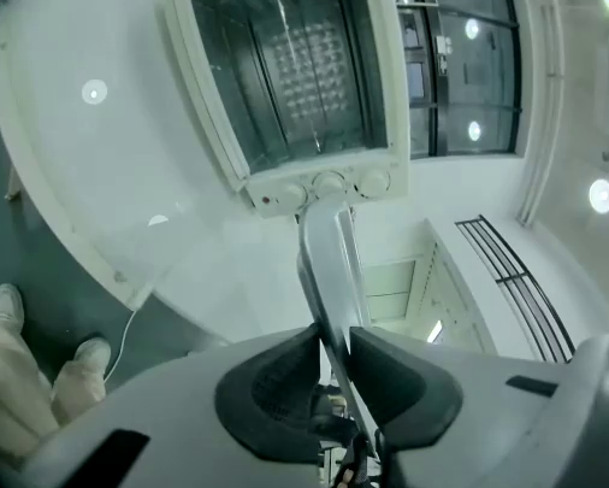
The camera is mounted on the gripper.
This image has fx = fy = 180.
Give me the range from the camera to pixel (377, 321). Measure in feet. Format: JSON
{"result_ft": 19}
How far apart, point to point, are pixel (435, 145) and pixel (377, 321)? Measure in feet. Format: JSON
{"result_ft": 18}
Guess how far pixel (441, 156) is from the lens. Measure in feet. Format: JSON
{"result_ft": 8}
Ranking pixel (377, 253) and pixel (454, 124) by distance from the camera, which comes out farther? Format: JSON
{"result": "pixel (377, 253)"}
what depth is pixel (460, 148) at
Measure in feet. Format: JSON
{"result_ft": 8}
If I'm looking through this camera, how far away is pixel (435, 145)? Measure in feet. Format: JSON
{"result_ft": 8}
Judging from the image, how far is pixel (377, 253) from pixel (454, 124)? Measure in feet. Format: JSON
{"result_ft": 10}
